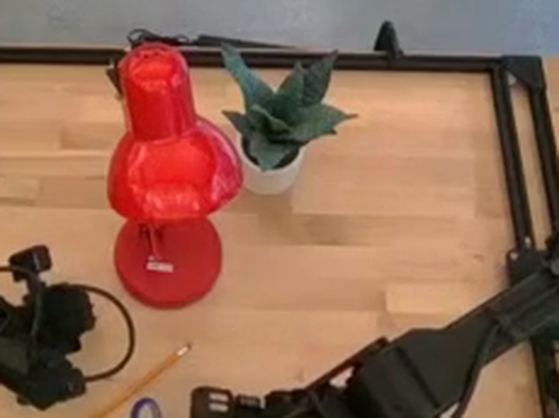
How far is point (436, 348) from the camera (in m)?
0.58
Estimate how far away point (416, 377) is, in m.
0.57
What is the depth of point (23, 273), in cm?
91.2
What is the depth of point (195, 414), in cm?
67.4
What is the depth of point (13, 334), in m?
0.80
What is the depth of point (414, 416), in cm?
55.5
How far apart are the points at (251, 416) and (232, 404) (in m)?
0.03
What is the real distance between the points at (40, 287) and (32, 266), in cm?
3.0
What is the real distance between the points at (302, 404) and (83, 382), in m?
0.32
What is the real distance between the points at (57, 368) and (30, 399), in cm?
4.1
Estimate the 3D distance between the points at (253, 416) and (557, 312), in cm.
27.7
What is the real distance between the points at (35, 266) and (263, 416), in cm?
34.1
